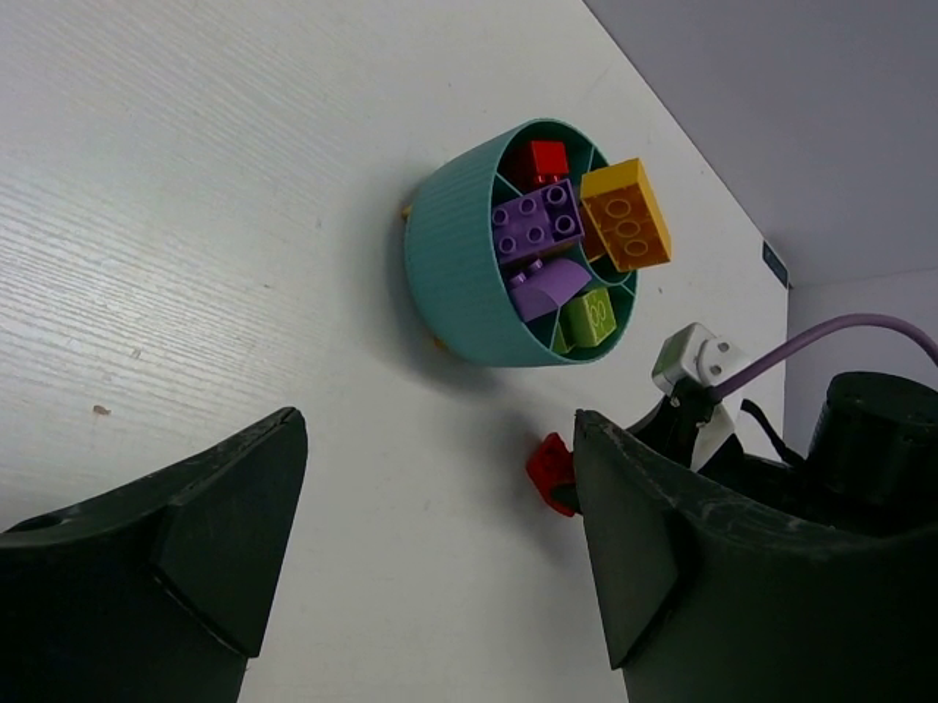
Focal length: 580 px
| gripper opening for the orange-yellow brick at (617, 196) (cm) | 3 |
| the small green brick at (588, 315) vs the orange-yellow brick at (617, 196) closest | orange-yellow brick |
